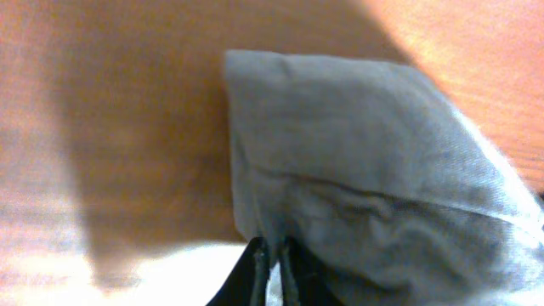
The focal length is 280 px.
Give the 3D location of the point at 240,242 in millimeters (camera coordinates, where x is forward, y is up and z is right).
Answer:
(102, -33, -12)

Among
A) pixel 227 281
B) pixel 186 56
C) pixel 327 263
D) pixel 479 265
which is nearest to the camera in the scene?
pixel 227 281

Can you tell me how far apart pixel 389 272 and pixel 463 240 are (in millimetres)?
39

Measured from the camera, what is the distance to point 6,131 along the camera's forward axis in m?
0.075

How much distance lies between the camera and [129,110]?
0.083 m

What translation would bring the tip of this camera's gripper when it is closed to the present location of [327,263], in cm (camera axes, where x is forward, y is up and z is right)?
(1.0, -0.8, 2.1)

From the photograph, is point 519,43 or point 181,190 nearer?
point 181,190

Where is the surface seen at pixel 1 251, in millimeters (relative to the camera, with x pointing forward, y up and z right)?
(80, -28, -80)

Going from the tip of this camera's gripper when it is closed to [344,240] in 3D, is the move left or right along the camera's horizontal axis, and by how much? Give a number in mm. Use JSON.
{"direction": "right", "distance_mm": 28}

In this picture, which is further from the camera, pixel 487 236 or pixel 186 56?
pixel 487 236

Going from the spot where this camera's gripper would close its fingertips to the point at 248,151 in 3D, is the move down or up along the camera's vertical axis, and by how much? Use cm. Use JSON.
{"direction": "up", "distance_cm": 3.4}

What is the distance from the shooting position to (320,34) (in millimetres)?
96

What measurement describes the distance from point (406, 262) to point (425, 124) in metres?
0.057

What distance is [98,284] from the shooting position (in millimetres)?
90

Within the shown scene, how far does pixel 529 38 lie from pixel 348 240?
0.125 metres

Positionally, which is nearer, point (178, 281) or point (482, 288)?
point (178, 281)

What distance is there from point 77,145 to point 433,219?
13.3 cm

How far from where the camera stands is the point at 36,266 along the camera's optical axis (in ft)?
0.274

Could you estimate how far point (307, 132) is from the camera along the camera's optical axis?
0.095 metres

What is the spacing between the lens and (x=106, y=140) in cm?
8.3

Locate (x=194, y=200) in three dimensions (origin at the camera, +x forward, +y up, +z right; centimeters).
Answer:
(9.4, -1.6, -2.7)

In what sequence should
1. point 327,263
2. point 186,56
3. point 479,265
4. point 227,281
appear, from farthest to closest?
1. point 479,265
2. point 327,263
3. point 186,56
4. point 227,281

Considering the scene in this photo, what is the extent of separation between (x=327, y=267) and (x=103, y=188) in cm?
8.3

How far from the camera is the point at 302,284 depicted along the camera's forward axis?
0.062 m

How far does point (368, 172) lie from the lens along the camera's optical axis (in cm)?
10.4

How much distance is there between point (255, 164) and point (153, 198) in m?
0.035

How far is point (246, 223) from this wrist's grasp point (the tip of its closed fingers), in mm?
13
